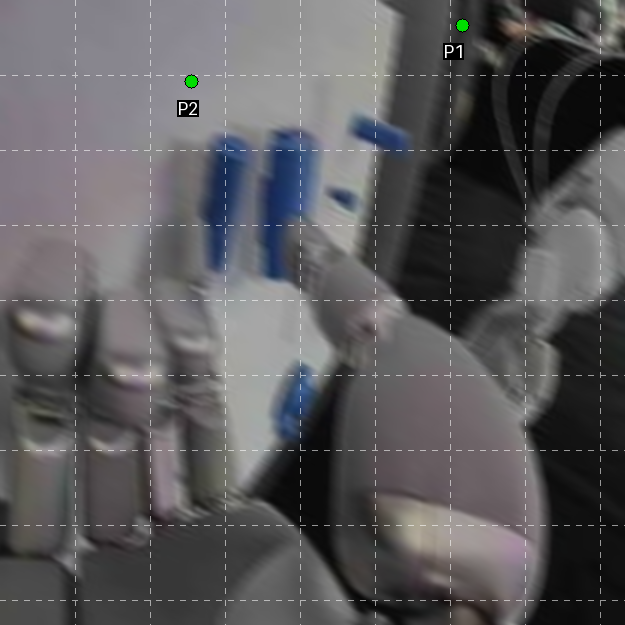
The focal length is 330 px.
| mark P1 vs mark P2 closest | mark P2 |
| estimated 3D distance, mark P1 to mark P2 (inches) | 60.6 |
